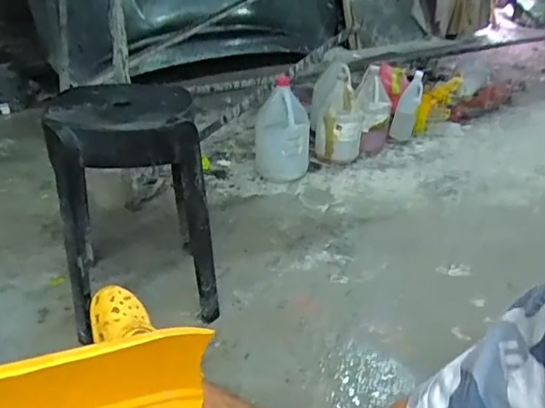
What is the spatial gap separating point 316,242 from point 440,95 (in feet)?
2.811

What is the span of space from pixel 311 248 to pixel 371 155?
55.1 cm

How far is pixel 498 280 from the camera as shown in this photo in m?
1.148

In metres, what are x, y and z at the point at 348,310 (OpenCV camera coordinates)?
(0.173, 0.241, 1.112)

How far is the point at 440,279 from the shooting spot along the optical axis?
1170mm

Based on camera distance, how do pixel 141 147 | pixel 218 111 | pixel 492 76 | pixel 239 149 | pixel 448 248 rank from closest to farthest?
1. pixel 141 147
2. pixel 448 248
3. pixel 239 149
4. pixel 218 111
5. pixel 492 76

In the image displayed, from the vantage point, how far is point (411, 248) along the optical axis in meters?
1.291

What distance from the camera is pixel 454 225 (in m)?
1.372

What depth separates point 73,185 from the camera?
2.696 feet

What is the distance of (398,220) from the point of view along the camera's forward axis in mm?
1397

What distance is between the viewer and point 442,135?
1.792 m

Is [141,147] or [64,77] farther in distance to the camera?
[64,77]

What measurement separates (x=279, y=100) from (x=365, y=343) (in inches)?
28.45

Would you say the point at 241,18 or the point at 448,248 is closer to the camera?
the point at 448,248

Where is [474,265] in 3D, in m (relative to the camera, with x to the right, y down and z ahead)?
(0.491, 0.150, 1.187)

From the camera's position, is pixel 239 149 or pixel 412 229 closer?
pixel 412 229

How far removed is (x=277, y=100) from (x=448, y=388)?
1208 mm

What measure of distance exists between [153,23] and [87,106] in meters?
1.437

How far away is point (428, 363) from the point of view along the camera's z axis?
39.69 inches

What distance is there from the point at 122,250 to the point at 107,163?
378 millimetres

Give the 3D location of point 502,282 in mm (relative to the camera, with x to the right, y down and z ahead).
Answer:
(537, 183, 1145)

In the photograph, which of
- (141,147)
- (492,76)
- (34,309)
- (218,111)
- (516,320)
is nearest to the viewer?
(516,320)

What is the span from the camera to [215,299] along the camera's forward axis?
1.012 meters
